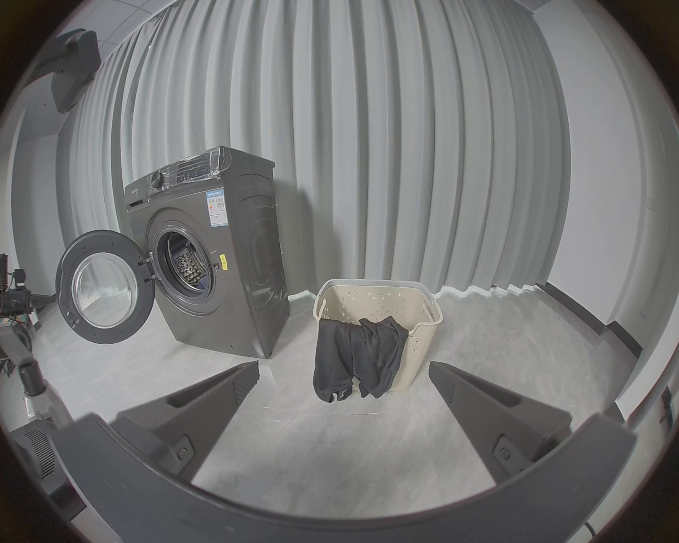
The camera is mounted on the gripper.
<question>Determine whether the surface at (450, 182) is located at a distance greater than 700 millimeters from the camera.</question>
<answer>Yes.</answer>
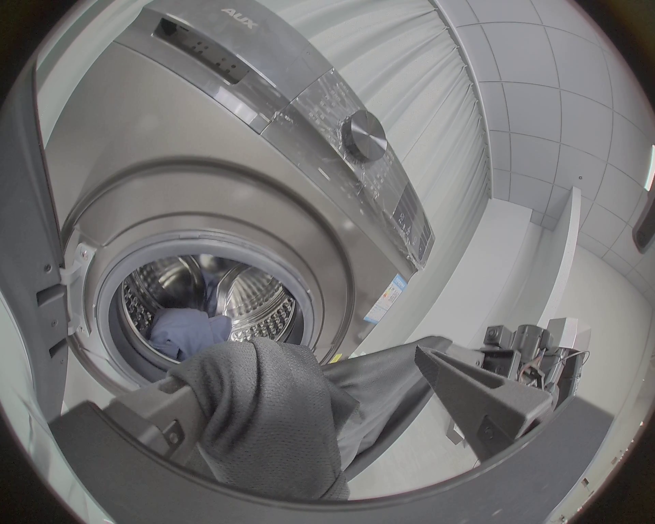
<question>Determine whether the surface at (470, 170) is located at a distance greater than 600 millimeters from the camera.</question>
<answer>Yes.</answer>
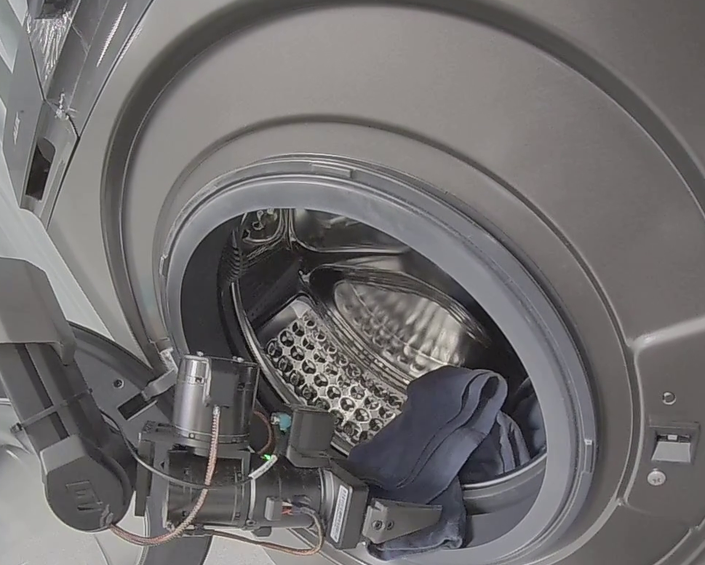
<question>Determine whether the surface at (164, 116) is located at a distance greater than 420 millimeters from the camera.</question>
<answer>No.</answer>
